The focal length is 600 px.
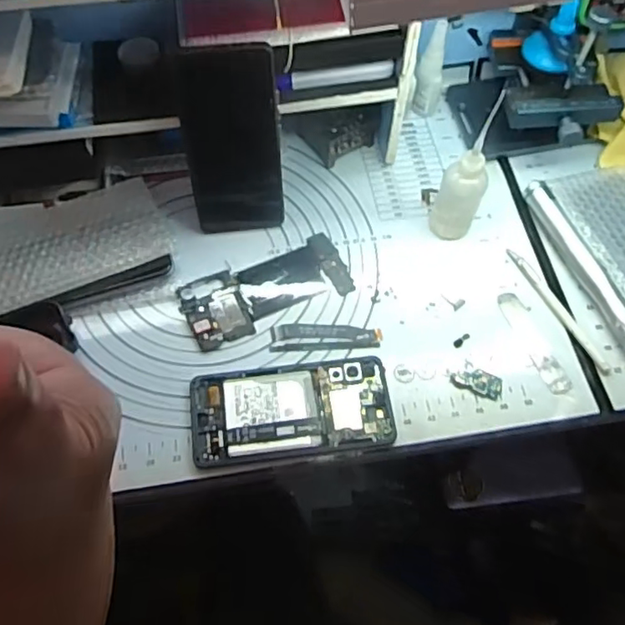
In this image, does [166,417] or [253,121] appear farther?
[253,121]

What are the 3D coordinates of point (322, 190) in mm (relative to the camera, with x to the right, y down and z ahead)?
(10, -115, 569)

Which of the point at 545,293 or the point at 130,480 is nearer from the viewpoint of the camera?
the point at 130,480

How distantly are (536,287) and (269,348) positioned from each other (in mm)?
237

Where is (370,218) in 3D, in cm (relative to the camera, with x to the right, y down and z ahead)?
(5.4, -8.7, 55.6)

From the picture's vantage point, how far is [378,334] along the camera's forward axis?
19.70 inches

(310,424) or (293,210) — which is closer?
(310,424)

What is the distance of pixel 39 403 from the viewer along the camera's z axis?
13.9 cm

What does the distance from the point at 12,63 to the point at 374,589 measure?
84.0cm

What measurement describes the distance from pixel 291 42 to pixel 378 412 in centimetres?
28.9

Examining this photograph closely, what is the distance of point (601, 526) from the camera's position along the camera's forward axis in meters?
0.968

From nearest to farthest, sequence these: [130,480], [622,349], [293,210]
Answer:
[130,480], [622,349], [293,210]

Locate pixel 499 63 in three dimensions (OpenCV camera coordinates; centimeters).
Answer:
(17.7, -23.7, 57.0)

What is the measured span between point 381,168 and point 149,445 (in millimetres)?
332

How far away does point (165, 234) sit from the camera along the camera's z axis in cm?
51.5

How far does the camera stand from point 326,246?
0.539 metres

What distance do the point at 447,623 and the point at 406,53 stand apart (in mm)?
841

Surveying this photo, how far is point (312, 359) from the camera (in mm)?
490

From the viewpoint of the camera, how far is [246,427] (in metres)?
0.451

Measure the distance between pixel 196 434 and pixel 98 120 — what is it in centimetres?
26.1

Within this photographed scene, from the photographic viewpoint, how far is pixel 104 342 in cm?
49.1

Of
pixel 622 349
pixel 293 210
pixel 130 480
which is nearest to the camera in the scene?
pixel 130 480

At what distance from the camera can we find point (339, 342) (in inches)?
19.64
